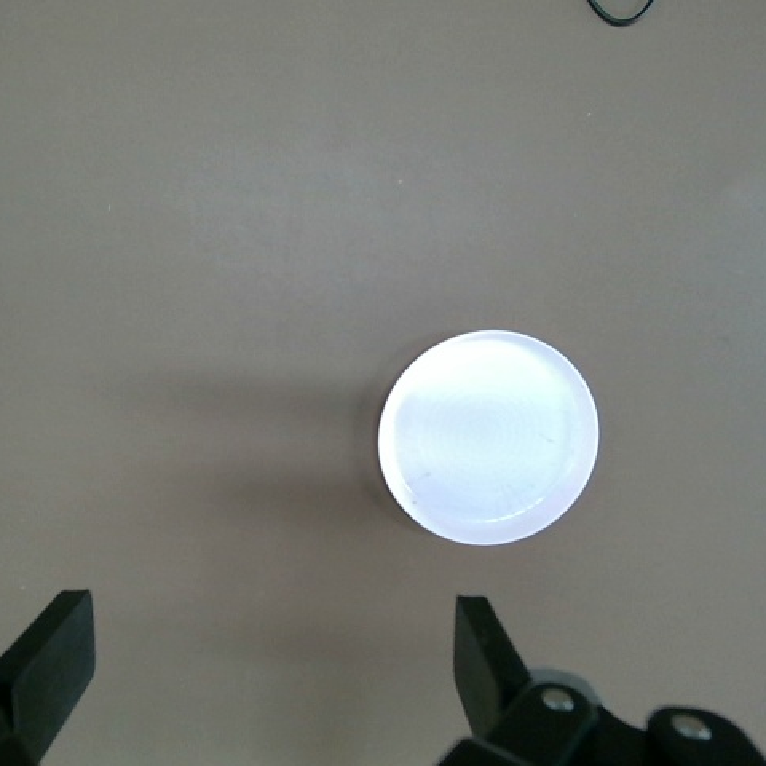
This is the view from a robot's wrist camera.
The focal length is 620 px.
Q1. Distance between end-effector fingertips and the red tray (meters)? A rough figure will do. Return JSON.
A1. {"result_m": null}

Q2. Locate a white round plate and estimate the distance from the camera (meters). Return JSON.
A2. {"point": [489, 438], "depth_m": 0.53}

